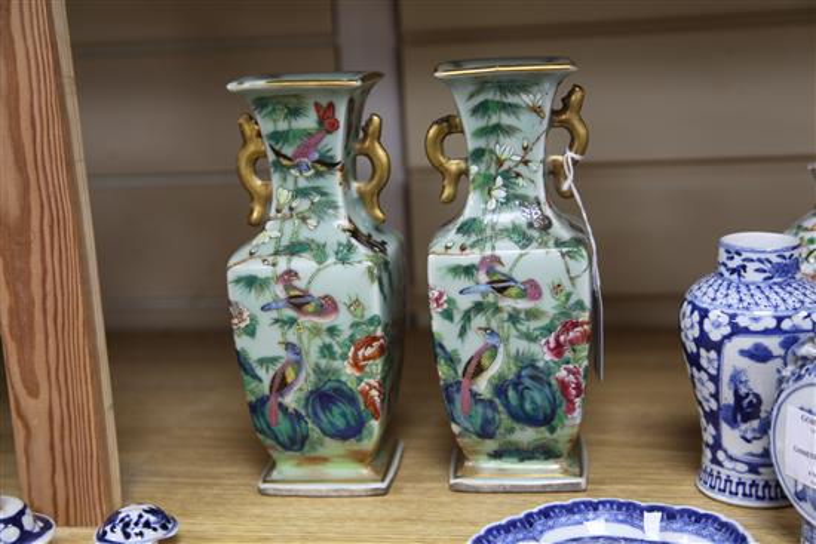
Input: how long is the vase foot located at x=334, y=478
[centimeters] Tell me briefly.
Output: Physically, the vase foot located at x=334, y=478 is about 8.6 cm in length.
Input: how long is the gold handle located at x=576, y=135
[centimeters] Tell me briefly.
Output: Physically, the gold handle located at x=576, y=135 is about 6.5 cm in length.
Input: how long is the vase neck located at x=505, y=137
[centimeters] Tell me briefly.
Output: Physically, the vase neck located at x=505, y=137 is about 8.7 cm in length.
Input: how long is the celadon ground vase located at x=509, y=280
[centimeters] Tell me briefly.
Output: Physically, the celadon ground vase located at x=509, y=280 is about 24.9 cm in length.
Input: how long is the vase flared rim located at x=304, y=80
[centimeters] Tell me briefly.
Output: Physically, the vase flared rim located at x=304, y=80 is about 8.9 cm in length.
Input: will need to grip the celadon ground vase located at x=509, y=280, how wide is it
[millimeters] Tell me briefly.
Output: The physical width of the celadon ground vase located at x=509, y=280 comes out to 93 mm.
